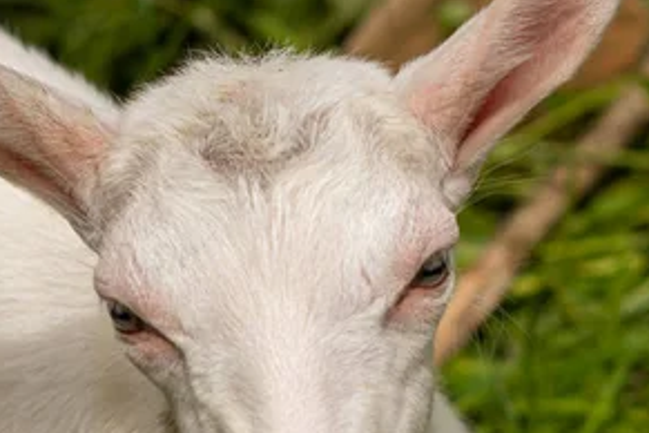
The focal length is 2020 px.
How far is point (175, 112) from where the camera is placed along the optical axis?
3.10 metres

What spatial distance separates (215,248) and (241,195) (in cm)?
10

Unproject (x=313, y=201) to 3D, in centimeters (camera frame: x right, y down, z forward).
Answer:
(-2, -2, 289)

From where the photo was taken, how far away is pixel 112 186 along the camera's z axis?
308 cm

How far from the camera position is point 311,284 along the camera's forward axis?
2825 millimetres

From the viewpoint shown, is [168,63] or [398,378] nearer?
[398,378]

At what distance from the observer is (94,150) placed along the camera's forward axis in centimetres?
312

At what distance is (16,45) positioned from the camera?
4049 millimetres

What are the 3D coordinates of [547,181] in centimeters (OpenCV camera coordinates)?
(62, -10, 559)

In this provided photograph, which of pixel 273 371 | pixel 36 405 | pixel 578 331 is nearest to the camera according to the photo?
pixel 273 371

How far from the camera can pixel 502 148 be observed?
5.66m

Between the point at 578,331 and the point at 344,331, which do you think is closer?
the point at 344,331

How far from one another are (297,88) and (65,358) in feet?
2.29

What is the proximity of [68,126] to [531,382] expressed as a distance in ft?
7.02

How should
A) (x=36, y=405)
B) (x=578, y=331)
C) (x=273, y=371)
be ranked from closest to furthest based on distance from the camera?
(x=273, y=371) < (x=36, y=405) < (x=578, y=331)

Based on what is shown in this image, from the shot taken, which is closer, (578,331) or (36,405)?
(36,405)

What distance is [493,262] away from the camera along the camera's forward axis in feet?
17.6

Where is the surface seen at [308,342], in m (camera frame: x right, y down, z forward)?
(-0.02, 0.17, 2.79)

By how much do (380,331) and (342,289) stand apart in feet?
0.29

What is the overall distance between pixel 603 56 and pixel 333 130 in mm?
3086

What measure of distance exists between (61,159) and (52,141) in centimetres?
3

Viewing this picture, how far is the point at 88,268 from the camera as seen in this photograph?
3.56 m

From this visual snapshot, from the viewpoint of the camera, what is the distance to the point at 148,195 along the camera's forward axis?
9.79ft
